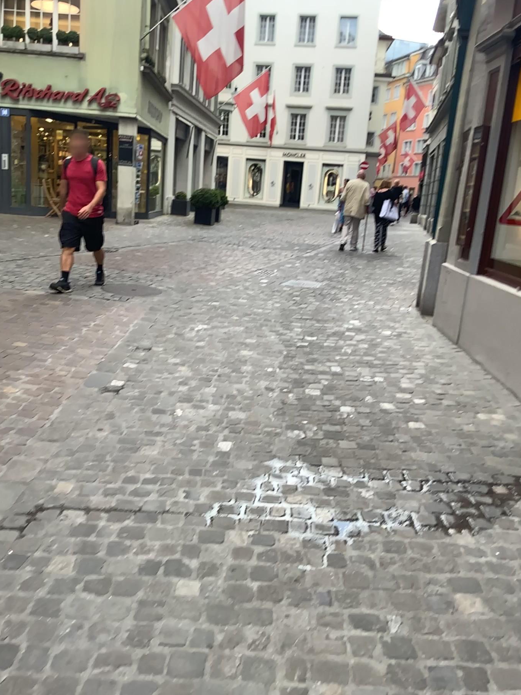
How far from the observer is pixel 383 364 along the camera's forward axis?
467 centimetres

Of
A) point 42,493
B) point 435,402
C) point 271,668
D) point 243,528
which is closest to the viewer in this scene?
point 271,668

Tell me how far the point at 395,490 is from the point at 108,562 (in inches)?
52.0

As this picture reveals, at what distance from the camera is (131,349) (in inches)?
180

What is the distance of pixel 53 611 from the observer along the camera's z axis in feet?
6.33

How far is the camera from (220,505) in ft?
8.48

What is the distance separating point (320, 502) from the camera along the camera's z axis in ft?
8.75

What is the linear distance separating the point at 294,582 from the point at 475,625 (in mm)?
588

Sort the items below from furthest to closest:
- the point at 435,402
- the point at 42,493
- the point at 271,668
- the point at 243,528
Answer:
the point at 435,402, the point at 42,493, the point at 243,528, the point at 271,668

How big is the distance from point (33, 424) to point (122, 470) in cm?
75

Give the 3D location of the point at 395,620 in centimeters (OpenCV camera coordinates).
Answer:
(43, 86, 196)

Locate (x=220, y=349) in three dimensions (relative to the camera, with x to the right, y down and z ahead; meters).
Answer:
(-0.31, 0.02, 4.73)

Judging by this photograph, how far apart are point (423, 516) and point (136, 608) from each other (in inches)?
49.8

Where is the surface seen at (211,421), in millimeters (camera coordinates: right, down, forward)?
(-278, 422, 3471)

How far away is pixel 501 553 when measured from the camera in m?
2.32

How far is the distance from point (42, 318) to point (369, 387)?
2.66m

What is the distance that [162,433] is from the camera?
129 inches

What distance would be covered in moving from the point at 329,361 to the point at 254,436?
58.1 inches

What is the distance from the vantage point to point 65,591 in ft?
6.61

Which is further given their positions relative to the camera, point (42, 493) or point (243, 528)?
point (42, 493)

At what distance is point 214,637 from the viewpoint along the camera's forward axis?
186 centimetres

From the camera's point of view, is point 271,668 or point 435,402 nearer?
point 271,668
